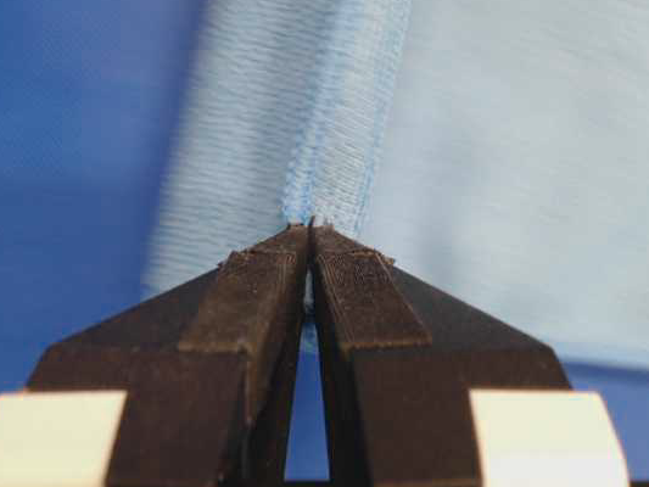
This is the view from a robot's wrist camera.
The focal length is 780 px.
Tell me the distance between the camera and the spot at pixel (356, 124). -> 17.7cm.
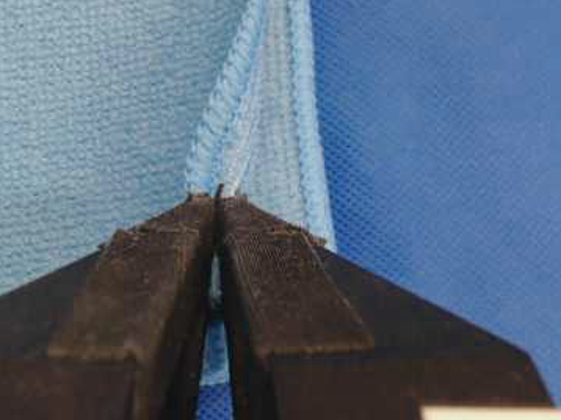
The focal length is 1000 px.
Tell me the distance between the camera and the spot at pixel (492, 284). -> 11.9cm.
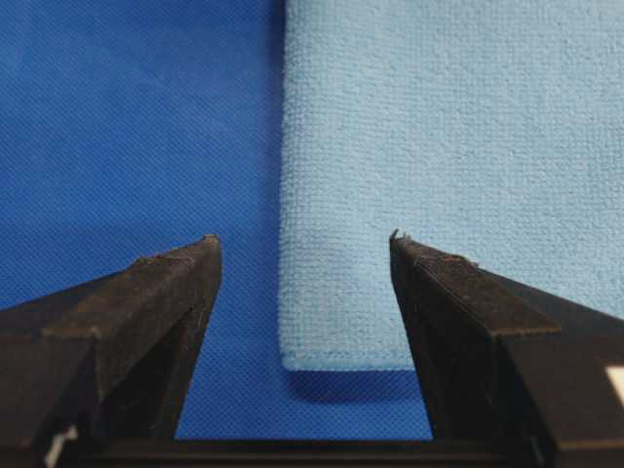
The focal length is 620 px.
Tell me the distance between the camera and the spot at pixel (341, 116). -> 18.8cm.
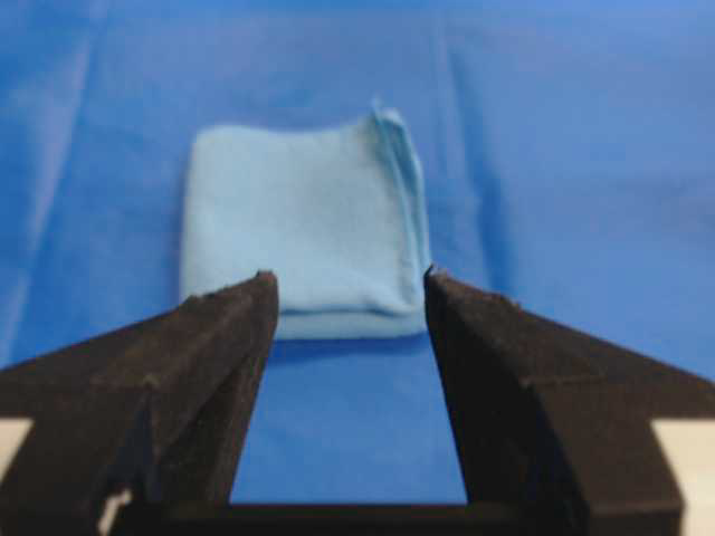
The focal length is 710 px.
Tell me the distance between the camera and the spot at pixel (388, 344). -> 38.7cm.
